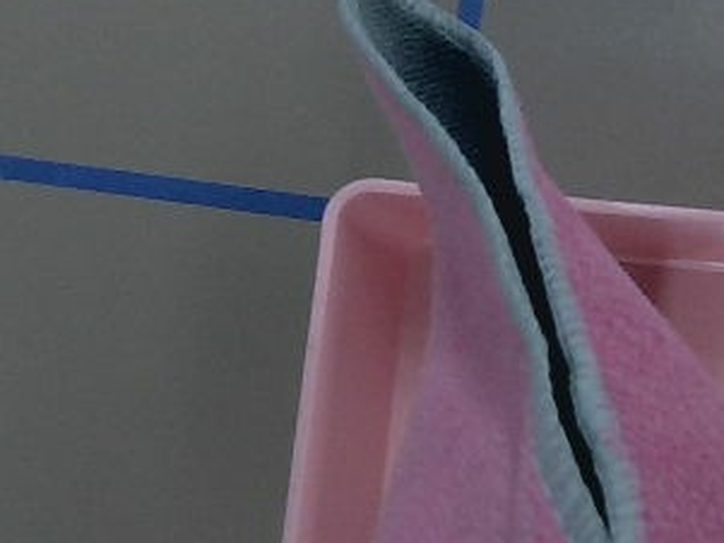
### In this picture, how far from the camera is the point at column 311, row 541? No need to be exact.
About 36cm

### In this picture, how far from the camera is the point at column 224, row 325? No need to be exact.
About 47cm

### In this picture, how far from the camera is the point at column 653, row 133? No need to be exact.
About 43cm

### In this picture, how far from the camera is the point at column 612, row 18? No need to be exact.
About 44cm

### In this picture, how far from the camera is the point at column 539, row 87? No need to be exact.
About 44cm

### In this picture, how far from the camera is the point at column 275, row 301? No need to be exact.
About 46cm

